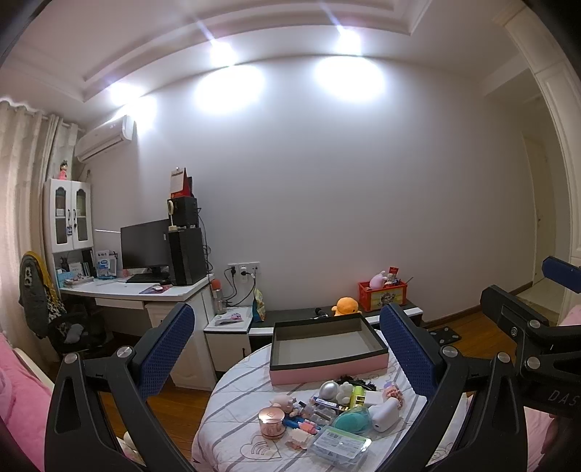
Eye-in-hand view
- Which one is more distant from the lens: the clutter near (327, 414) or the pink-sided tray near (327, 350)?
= pink-sided tray
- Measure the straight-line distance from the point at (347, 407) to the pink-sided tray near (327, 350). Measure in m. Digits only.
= 0.2
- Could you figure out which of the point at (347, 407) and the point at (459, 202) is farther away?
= point at (459, 202)
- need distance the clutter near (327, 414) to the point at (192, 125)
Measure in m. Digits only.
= 2.0
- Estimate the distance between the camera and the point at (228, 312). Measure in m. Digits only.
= 1.6
